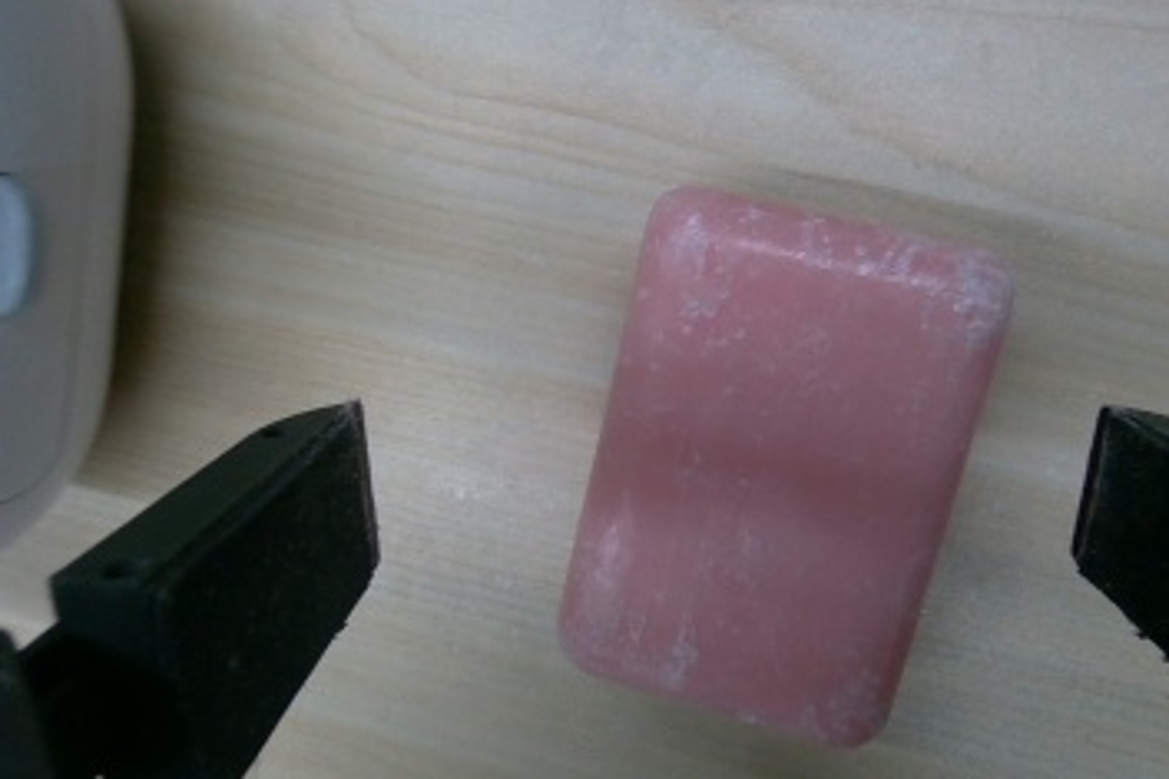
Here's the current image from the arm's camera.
- object width the soap bar (centimeters): 5.0
- the soap bar real-world length (centimeters): 7.3
- distance camera to the soap bar (centimeters): 10.2
